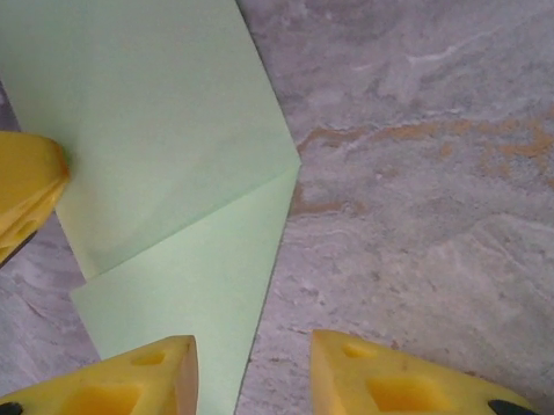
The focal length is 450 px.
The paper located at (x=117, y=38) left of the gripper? Yes.
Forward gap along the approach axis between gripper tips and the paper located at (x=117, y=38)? 86 mm or so.
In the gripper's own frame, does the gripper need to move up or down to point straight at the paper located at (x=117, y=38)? Move up.
